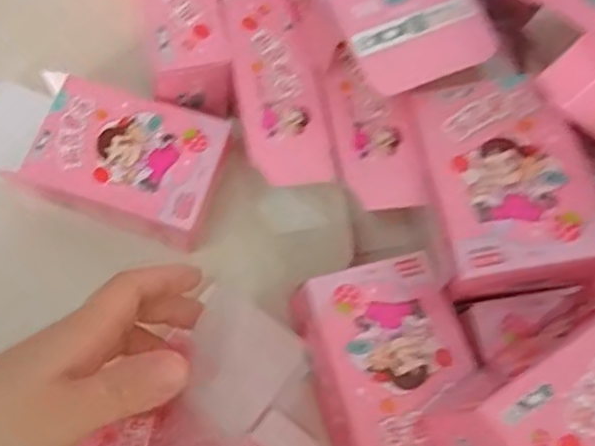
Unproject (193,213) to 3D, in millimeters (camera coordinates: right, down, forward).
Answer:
(-59, -5, 380)

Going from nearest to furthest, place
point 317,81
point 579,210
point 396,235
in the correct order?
point 579,210 < point 317,81 < point 396,235

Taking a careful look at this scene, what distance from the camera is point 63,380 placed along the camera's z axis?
257 millimetres

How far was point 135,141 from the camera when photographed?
38.9cm

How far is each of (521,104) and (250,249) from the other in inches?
6.62

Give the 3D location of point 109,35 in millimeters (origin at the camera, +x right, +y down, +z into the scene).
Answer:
(-126, -125, 451)

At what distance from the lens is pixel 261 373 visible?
39.1 cm

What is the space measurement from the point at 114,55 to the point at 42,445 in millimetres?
277

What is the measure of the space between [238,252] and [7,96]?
0.605 feet

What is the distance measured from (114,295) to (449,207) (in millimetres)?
172

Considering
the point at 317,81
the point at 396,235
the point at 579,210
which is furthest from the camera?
the point at 396,235

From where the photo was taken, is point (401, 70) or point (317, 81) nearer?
point (401, 70)

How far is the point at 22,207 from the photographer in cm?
40.4

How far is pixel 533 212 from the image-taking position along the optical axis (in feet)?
1.156

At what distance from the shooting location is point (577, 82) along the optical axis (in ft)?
1.169

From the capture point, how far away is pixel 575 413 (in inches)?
11.49

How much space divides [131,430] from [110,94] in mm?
195

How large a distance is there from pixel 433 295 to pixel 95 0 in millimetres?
296

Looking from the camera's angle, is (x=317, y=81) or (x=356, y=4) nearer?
(x=356, y=4)

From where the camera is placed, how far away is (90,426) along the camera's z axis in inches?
10.03

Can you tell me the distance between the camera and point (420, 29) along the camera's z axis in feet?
1.167

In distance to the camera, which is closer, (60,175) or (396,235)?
(60,175)

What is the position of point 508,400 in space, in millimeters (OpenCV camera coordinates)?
(84, 72, 291)
